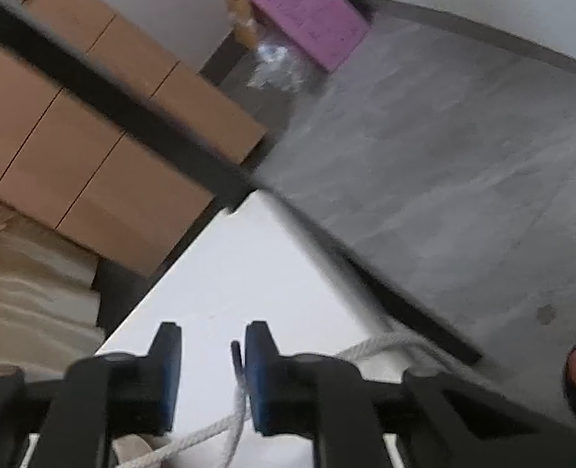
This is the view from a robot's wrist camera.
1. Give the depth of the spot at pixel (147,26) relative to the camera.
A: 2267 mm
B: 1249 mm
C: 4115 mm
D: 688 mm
B
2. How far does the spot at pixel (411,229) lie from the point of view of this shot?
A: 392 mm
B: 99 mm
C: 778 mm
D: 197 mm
C
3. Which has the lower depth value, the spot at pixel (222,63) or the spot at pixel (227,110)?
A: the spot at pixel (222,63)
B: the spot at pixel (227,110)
B
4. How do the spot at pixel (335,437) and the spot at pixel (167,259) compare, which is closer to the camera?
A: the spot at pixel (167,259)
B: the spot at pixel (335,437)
B
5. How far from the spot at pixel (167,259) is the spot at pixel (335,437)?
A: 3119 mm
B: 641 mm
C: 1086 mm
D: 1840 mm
C
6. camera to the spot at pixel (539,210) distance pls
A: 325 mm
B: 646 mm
B
